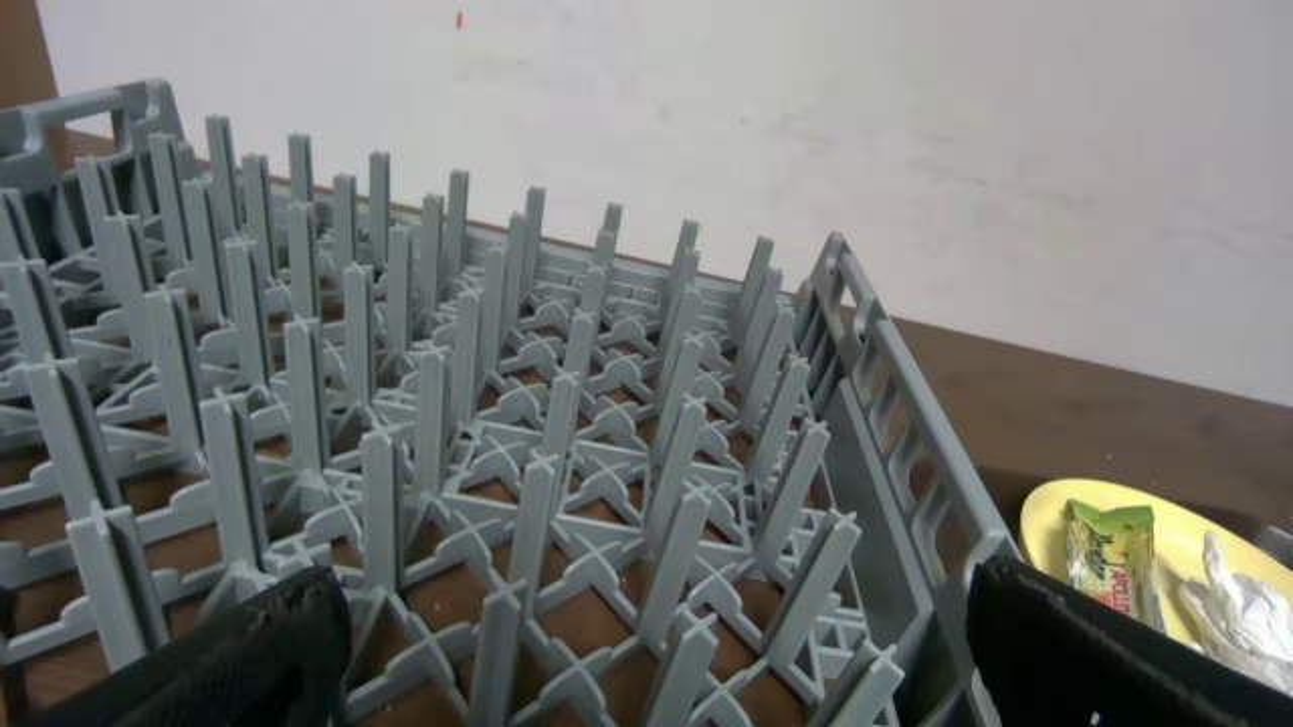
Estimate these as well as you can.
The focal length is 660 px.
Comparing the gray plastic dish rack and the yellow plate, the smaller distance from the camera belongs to the gray plastic dish rack.
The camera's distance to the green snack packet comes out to 358 mm.
